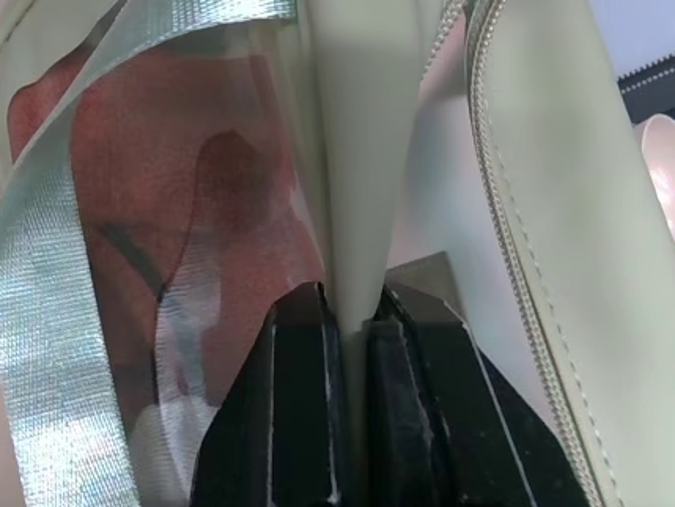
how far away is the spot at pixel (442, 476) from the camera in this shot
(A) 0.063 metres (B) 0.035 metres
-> A
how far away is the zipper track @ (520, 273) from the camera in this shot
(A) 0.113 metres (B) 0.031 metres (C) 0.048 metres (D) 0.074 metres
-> A
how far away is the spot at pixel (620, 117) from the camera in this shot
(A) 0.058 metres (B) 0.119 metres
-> B
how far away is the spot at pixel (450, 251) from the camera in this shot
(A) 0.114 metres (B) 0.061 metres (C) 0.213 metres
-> A
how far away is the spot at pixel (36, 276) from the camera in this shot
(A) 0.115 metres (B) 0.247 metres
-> A
